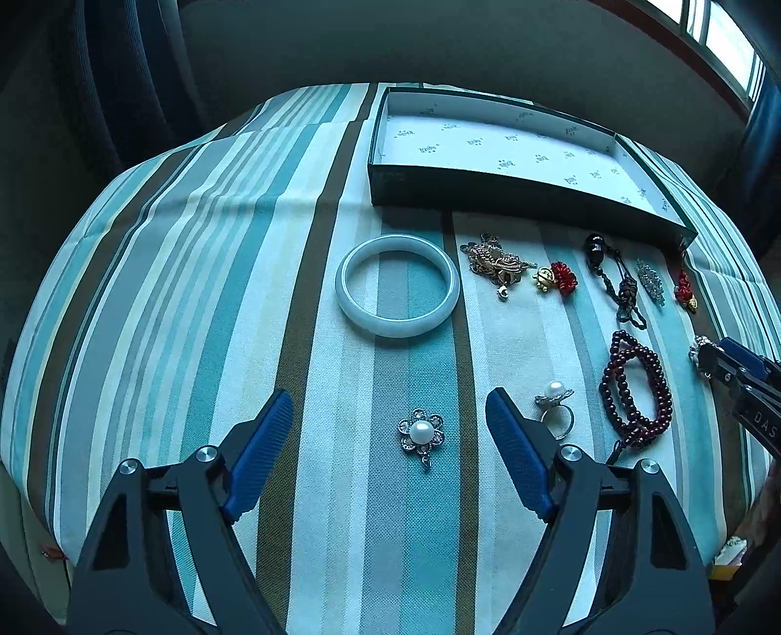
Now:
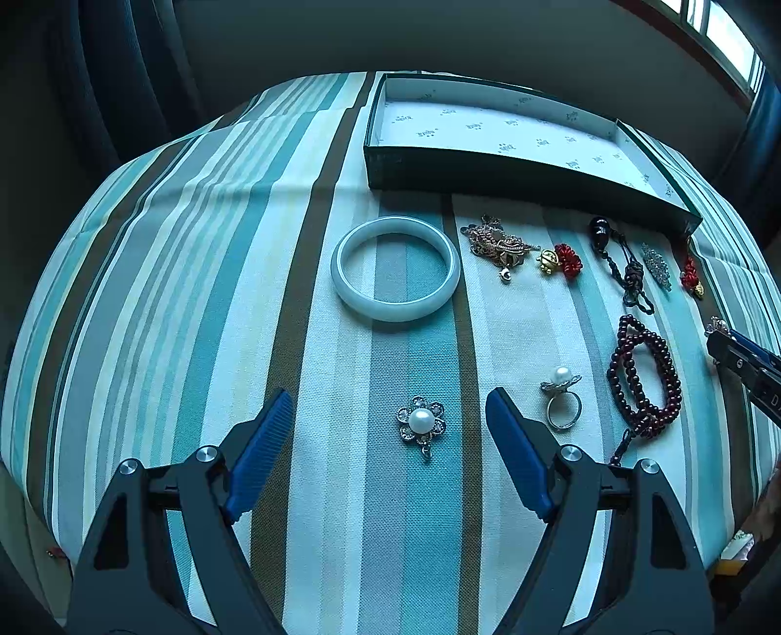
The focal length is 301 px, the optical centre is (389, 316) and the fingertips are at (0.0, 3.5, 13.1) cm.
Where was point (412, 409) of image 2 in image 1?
[413, 421]
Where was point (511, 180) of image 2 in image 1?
[510, 198]
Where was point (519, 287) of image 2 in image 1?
[516, 305]
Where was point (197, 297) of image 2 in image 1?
[203, 309]
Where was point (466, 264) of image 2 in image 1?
[465, 282]
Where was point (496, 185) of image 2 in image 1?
[495, 204]
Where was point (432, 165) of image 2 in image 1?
[433, 183]
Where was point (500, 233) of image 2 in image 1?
[498, 251]
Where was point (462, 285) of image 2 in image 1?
[461, 302]
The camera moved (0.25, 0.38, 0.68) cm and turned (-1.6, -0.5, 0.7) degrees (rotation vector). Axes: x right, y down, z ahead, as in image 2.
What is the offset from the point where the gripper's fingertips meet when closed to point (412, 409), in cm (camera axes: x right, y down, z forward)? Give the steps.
In image 1: (413, 421)
Lens distortion: small
Without the rotation = (413, 421) rotated by (1.6, 0.5, -0.7) degrees = (417, 411)
Parallax in x = 417 - 412 = 5 px, too small to triangulate
Depth by eye ≈ 12.2 cm
Right of the camera = (x - centre x) * depth / focal length = (412 - 389) * 12.2 / 301 = 0.9 cm
Down from the camera = (y - centre y) * depth / focal length = (409 - 316) * 12.2 / 301 = 3.8 cm
Offset = (right, down, depth) - fingertips = (0.9, 3.8, 12.2) - (0.0, 3.5, 13.1) = (0.9, 0.3, -0.9) cm
Between the fingers? yes
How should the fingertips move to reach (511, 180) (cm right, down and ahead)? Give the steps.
In image 1: (510, 198)
Lens distortion: too large to triangulate
Depth by eye ≈ 18.0 cm
Right of the camera ≈ 8.4 cm
Down from the camera ≈ -9.4 cm
Offset = (right, down, depth) - fingertips = (8.4, -9.4, 18.0) - (0.0, 3.5, 13.1) = (8.4, -12.9, 4.9) cm
Between the fingers? no
